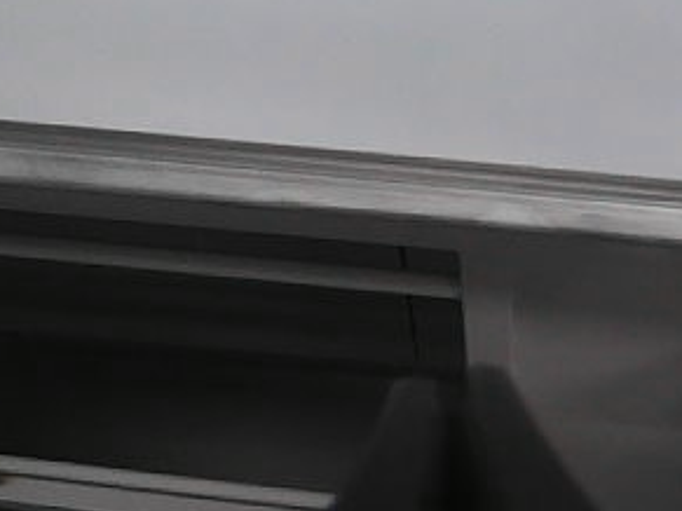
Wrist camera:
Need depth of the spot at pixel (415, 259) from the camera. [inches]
About 17.1 in.
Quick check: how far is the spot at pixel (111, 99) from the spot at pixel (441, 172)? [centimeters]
Just about 10.1 cm.
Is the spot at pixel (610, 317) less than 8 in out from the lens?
No.
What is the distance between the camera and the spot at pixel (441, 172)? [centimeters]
Its depth is about 33.3 cm.
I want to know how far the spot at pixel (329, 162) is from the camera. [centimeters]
Around 34.0 cm.
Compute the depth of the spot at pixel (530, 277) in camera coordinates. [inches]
Estimated at 16.8 in.
